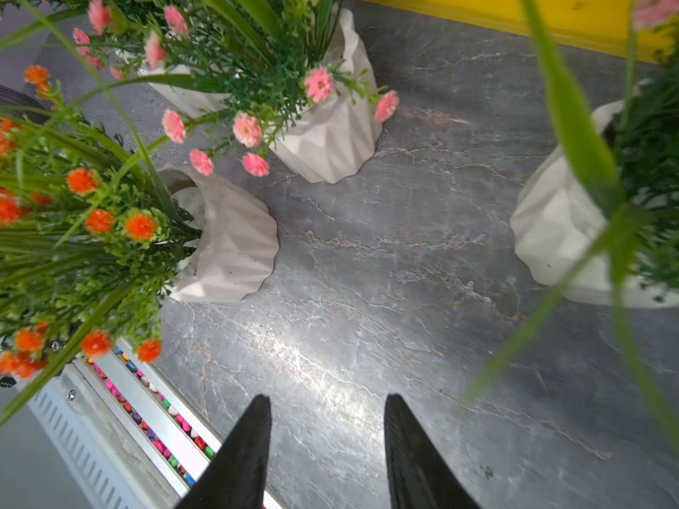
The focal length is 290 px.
depth reading for the spot at pixel column 41, row 355: 99 mm.
depth of the spot at pixel column 330, row 469: 213 mm.
less depth (the spot at pixel column 499, row 407 vs the spot at pixel column 295, row 182): The spot at pixel column 499, row 407.
nearer item, the spot at pixel column 113, row 147 vs the spot at pixel column 452, row 413: The spot at pixel column 113, row 147.
distance from camera to the spot at pixel column 492, row 176: 211 mm.
dist the spot at pixel column 330, row 469 to the spot at pixel column 492, row 176: 228 mm.
the spot at pixel column 499, row 407 to the spot at pixel column 41, row 355 straight line: 234 mm.
